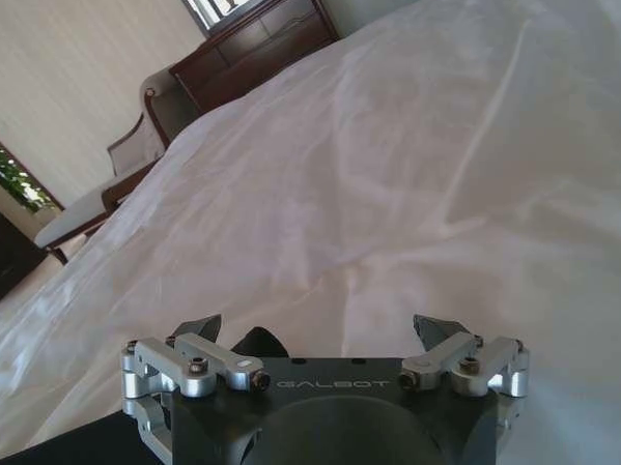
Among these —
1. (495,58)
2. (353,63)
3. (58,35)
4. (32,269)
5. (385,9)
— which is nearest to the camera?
(495,58)

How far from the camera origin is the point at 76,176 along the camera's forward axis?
3939 mm

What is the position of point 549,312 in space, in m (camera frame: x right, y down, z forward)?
(0.110, 0.037, 0.188)

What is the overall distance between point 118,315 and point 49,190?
4374 millimetres

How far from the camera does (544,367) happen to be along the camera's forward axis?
0.174 metres

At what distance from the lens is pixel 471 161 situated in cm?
33.9

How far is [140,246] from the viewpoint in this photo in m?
0.599

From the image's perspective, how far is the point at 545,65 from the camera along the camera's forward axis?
0.399m

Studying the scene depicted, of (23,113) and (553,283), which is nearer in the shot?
(553,283)

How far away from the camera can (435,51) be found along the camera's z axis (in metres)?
0.594

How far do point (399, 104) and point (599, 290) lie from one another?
0.382m

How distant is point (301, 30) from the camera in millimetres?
2681

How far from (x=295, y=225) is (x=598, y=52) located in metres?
0.320

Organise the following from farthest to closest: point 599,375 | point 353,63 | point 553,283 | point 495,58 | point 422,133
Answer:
1. point 353,63
2. point 495,58
3. point 422,133
4. point 553,283
5. point 599,375

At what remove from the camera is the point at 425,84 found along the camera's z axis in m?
0.519

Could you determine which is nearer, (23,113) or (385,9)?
(385,9)

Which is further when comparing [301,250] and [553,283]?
[301,250]

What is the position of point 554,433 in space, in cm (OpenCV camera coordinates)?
(9.3, 7.7, 15.6)

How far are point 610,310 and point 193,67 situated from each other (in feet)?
10.145

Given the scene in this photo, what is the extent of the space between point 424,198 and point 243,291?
182 mm

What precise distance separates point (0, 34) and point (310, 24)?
264.9 cm

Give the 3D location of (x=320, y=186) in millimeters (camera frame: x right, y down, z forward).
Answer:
(12, -51, 461)

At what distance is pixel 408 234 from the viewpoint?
1.040 ft
